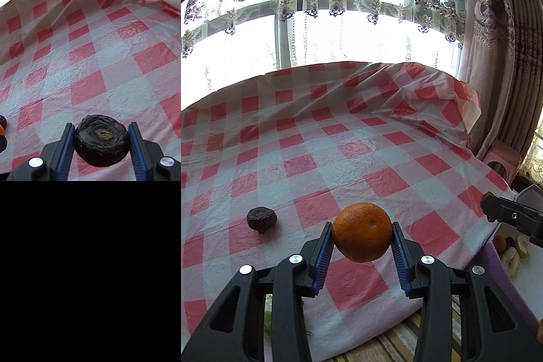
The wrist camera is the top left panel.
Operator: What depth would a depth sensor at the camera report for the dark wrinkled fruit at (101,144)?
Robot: about 4.0 in
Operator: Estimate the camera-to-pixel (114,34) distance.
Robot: about 14.2 in
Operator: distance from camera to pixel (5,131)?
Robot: about 12.0 in
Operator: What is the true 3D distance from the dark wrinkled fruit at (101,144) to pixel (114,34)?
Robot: about 11.8 in
